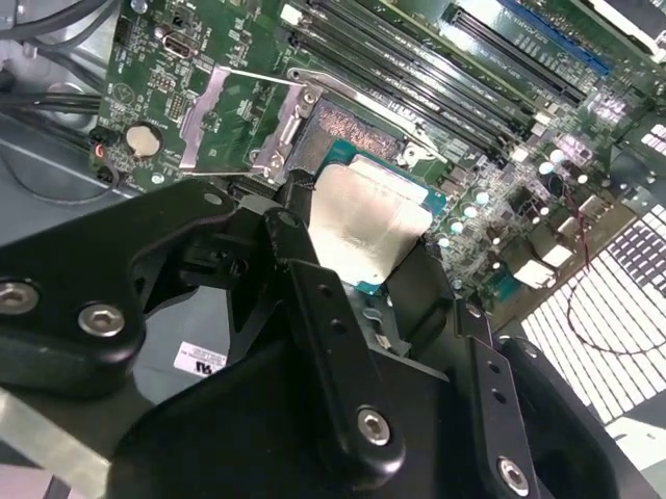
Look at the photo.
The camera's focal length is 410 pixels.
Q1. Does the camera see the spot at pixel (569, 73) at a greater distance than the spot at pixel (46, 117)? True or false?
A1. false

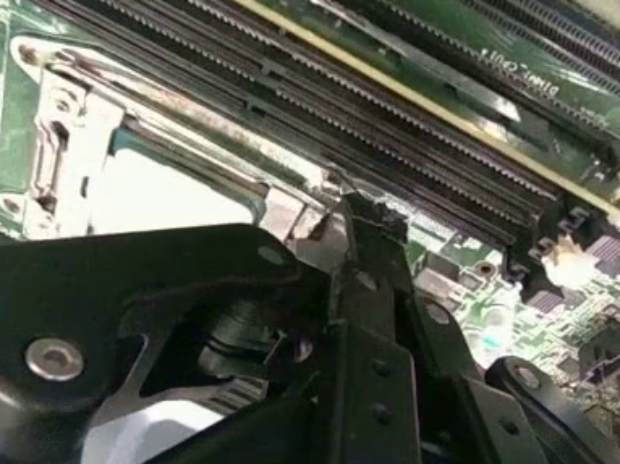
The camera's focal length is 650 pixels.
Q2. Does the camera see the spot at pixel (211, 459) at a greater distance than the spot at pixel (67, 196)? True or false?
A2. false

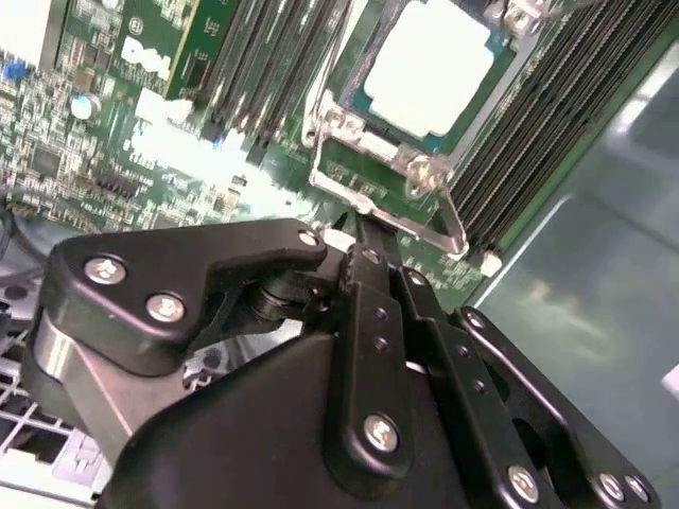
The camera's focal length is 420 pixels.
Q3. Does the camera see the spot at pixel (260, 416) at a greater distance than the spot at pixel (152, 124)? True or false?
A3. false

